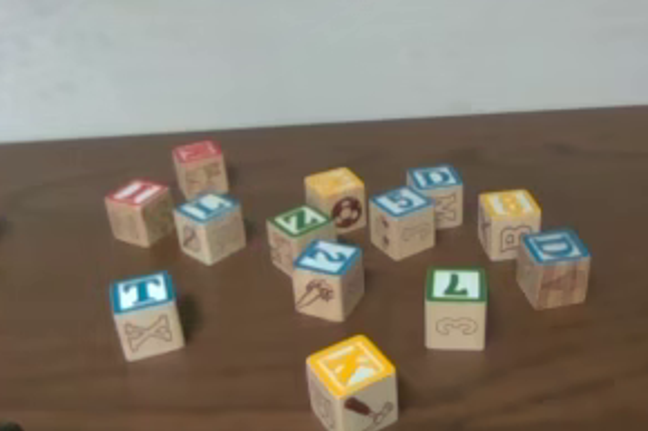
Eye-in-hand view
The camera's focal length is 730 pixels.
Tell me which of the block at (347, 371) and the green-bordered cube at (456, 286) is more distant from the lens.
The green-bordered cube
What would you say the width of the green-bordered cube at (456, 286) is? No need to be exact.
About 29 mm
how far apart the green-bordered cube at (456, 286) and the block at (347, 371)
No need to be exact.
About 77 mm
